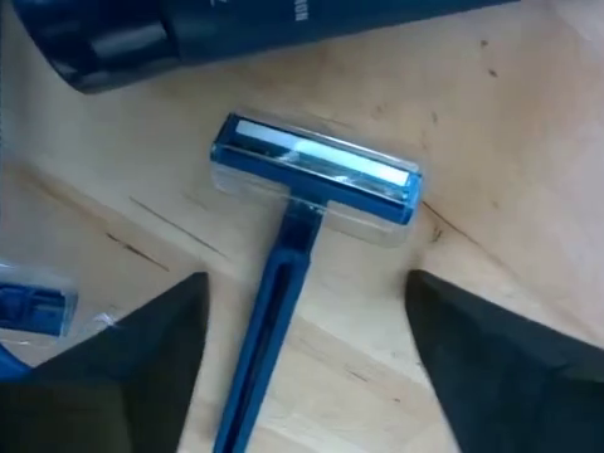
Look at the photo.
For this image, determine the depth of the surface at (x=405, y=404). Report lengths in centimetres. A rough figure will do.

Approximately 12 centimetres.

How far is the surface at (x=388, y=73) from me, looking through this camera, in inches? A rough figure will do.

Estimated at 3 inches.

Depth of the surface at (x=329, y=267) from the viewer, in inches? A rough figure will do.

The camera is 4 inches from the surface at (x=329, y=267).

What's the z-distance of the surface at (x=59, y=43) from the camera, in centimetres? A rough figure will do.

The camera is 6 centimetres from the surface at (x=59, y=43).

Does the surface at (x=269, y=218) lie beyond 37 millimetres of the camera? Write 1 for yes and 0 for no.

1

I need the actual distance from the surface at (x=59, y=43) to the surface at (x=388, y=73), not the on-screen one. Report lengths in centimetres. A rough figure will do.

Best guess: 6 centimetres.

